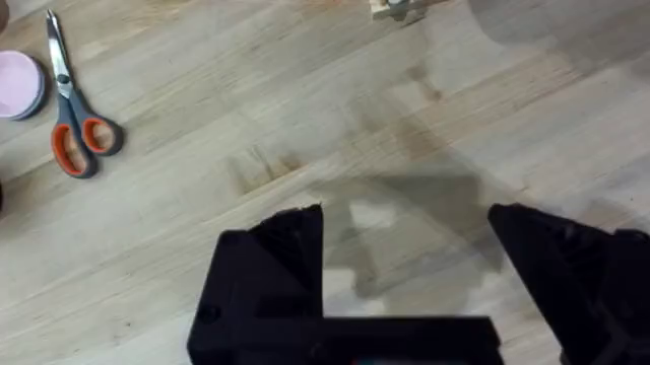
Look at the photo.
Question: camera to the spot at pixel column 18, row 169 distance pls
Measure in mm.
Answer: The spot at pixel column 18, row 169 sits about 438 mm away.

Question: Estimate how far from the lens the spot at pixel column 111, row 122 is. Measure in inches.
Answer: Close to 16.6 in.

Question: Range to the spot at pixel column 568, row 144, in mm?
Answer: Close to 374 mm.

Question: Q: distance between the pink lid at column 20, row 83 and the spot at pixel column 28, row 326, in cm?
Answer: Straight line: 28.2 cm.

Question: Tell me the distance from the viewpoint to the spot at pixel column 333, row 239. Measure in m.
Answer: 0.392 m from the camera.

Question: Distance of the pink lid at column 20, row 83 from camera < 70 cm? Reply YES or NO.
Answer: YES

